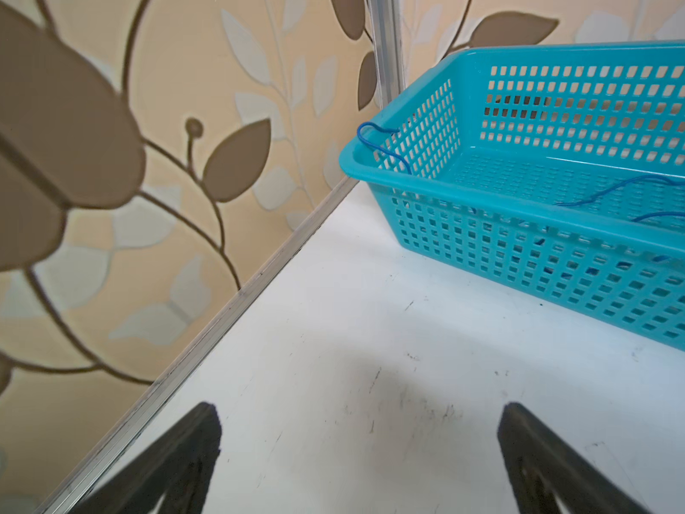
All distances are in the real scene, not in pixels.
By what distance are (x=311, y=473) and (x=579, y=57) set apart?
0.423 meters

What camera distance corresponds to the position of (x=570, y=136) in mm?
308

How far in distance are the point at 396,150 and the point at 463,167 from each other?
0.126m

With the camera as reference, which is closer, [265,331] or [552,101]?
[265,331]

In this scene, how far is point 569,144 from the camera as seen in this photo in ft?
1.026

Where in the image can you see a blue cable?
(661, 180)

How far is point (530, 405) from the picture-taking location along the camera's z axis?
18.1 centimetres

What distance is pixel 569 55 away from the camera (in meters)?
0.278

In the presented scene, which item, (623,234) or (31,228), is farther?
(31,228)

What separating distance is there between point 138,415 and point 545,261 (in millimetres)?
351

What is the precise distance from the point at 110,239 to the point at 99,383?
125mm

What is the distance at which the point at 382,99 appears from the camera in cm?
51.5

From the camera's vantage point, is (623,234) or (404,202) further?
(404,202)

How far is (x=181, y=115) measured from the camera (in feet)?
0.879

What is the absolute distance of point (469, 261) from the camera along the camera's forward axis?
24.0cm

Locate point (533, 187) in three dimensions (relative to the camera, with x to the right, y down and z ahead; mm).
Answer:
(214, -72, 305)

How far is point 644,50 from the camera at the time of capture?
0.244 m

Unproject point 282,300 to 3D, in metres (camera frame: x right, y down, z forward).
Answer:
(-0.059, 0.040, 0.291)
